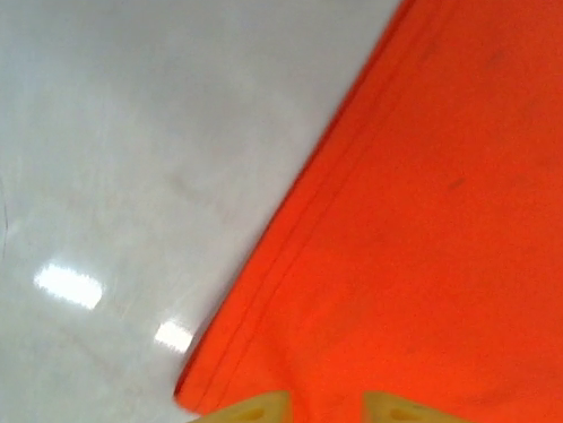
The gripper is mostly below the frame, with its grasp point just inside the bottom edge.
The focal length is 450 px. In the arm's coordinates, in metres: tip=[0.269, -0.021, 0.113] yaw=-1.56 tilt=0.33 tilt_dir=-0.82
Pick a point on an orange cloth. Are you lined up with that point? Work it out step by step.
Orange cloth: at (474, 253)
Where the gripper would land: (272, 287)
Error right in the picture ≈ 0.085 m
Error up in the picture ≈ 0.008 m
Picture right, in the arm's axes = (cos(yaw), sin(yaw)) = (cos(-1.56), sin(-1.56)) = (0.011, -1.000)
Picture up, in the arm's axes = (-sin(yaw), cos(yaw)) = (1.000, 0.011)
Move = error right · picture right + error up · picture up = 0.085 · (0.011, -1.000) + 0.008 · (1.000, 0.011) = (0.009, -0.085) m
Goal = tip + move = (0.269, -0.021) + (0.009, -0.085) = (0.278, -0.106) m
Length of the move = √(0.009² + (-0.085)²) = 0.085 m
Lined up (within 0.02 m)? 0.085 ≥ 0.02, so no
